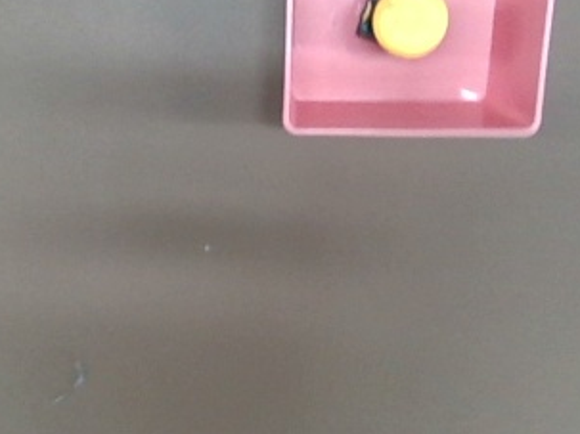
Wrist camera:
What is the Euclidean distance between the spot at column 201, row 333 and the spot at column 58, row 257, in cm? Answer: 11.9 centimetres.
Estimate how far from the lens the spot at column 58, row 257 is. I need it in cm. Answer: 51.9 centimetres.
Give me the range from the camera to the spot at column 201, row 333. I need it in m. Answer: 0.544 metres.
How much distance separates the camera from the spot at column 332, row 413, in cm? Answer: 57.0 centimetres.
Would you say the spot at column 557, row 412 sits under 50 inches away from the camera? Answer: Yes.
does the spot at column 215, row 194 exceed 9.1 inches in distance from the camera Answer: Yes.
